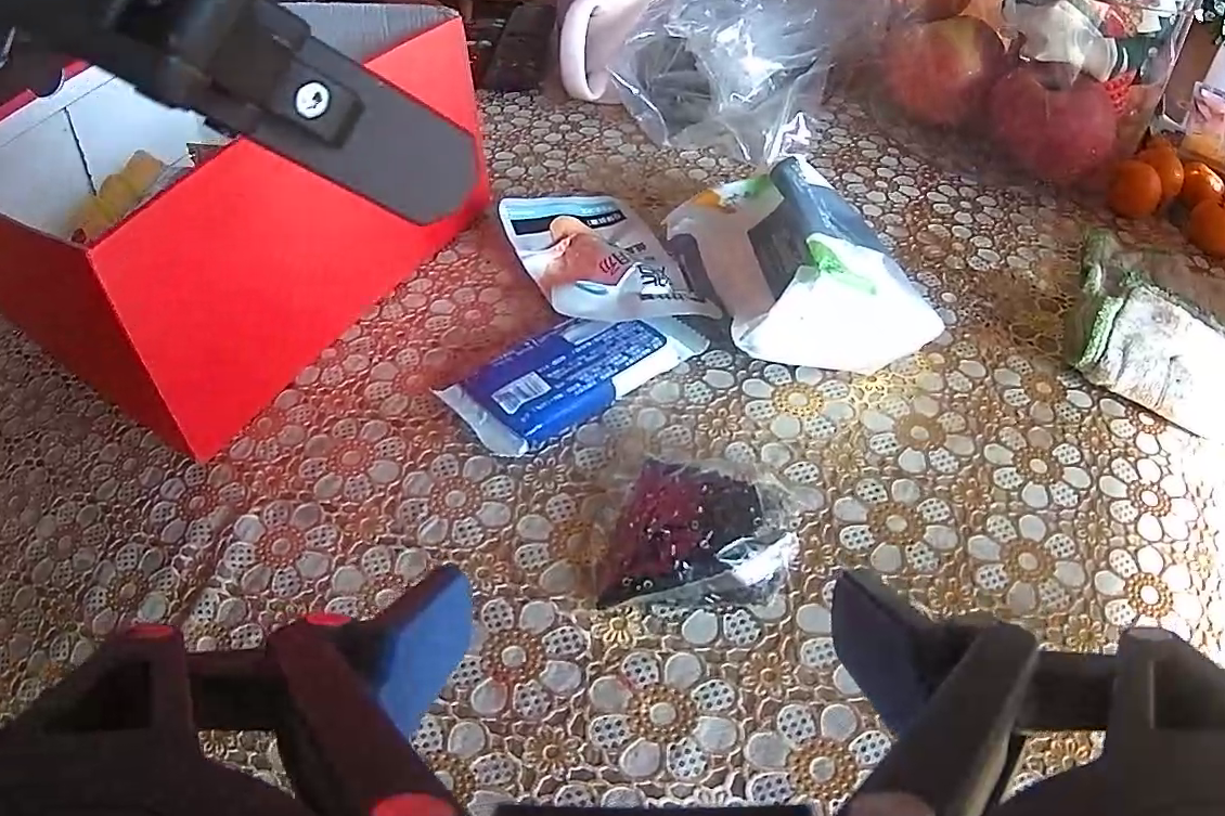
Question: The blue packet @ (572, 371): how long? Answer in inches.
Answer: Approximately 3.5 inches.

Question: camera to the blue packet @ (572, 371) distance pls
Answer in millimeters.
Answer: Estimated at 303 millimeters.

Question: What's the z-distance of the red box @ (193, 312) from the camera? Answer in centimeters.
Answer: Depth: 26.4 centimeters.

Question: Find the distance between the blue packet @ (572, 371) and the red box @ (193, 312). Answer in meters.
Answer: Best guess: 0.147 meters.

